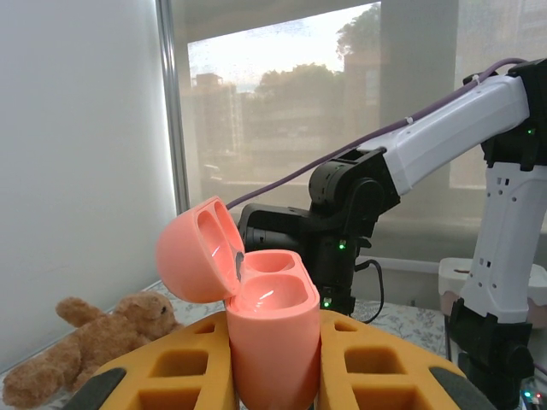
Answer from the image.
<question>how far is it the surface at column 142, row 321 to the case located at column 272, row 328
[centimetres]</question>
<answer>Roughly 62.4 centimetres.</answer>
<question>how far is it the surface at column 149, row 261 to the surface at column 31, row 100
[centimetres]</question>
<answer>Roughly 50.1 centimetres.</answer>
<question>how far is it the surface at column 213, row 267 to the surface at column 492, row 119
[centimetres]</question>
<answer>Roughly 38.6 centimetres.</answer>
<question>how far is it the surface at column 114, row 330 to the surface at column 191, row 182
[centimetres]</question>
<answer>Roughly 55.3 centimetres.</answer>
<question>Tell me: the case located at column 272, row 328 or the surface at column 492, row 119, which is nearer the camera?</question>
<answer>The case located at column 272, row 328 is the nearer one.</answer>
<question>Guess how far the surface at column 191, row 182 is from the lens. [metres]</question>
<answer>Estimated at 1.044 metres.</answer>
